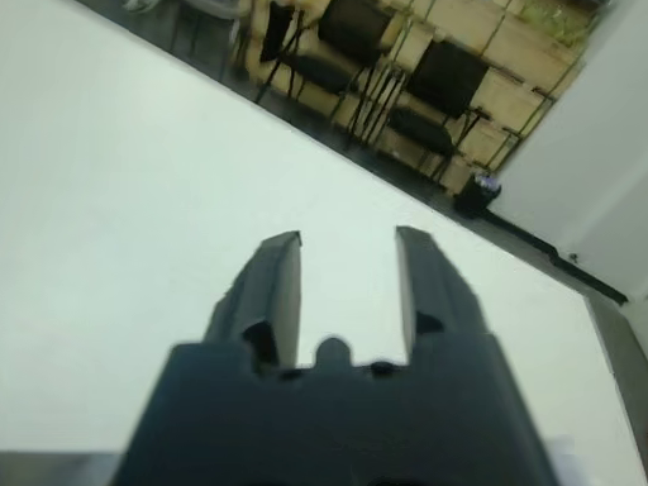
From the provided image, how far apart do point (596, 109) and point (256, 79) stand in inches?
111.21

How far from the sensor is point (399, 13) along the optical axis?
10.980 ft

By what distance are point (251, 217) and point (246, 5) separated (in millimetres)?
3479

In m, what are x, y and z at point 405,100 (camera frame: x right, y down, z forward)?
(0.710, -1.236, 3.259)

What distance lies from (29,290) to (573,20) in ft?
12.874

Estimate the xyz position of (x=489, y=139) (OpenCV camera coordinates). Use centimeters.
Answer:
(148.5, -92.8, 332.6)

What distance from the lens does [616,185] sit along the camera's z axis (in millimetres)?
2922

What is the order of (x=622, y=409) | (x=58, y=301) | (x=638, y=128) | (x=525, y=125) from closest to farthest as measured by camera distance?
1. (x=58, y=301)
2. (x=622, y=409)
3. (x=638, y=128)
4. (x=525, y=125)

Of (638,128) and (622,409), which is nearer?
(622,409)

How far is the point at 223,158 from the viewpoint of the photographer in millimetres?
516

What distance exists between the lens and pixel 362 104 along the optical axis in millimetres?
3300

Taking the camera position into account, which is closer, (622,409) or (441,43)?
(622,409)

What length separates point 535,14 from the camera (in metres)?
3.008

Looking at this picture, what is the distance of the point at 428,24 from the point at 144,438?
3.877 m

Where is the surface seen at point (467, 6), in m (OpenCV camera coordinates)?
(1.210, -1.989, 3.143)

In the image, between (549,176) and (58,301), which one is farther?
(549,176)

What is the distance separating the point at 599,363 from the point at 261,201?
1.753 feet

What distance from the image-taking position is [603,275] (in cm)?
316.4

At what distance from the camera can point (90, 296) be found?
28.9cm

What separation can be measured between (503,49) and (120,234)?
3631mm

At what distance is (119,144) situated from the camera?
447 mm

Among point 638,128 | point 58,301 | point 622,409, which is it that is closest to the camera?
point 58,301

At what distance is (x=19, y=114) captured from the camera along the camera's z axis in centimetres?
41.8
